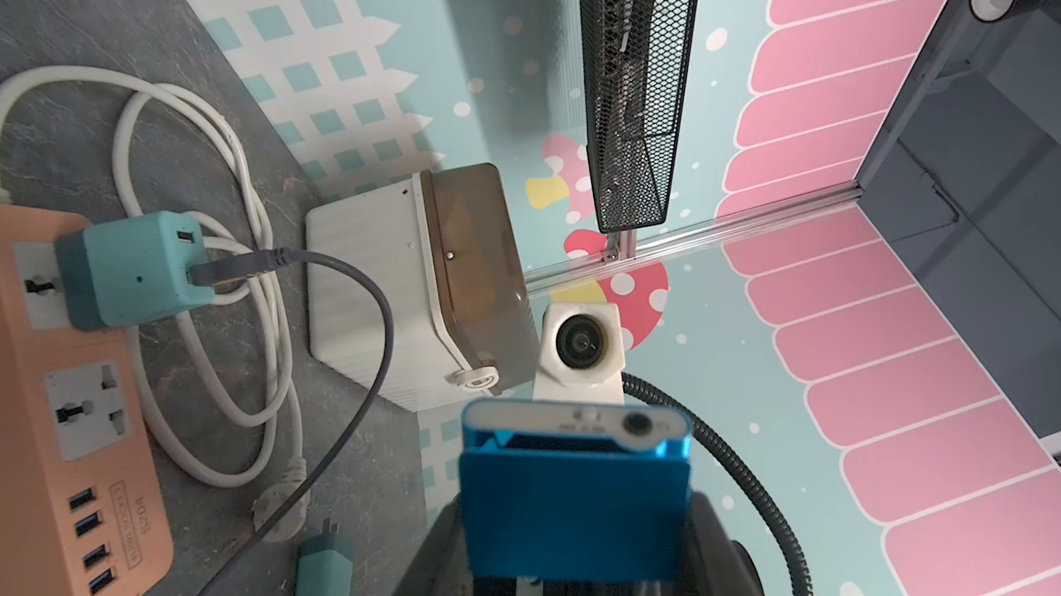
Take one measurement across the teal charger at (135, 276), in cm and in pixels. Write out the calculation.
Physical size ≈ 4.2 cm
Edge pixels: (124, 219), (145, 322)
Size in the image = sqrt((145 - 124)^2 + (322 - 219)^2) = 105 px
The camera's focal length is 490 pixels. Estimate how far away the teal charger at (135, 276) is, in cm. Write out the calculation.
Distance from the camera = focal length * physical size / size in the image = 490 * 4.2 / 105 = 19.6 cm
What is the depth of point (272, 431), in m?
0.364
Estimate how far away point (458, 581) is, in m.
0.079
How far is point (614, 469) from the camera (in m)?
0.079
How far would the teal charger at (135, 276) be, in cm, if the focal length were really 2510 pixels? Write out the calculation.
Distance from the camera = focal length * physical size / size in the image = 2510 * 4.2 / 105 = 100.4 cm
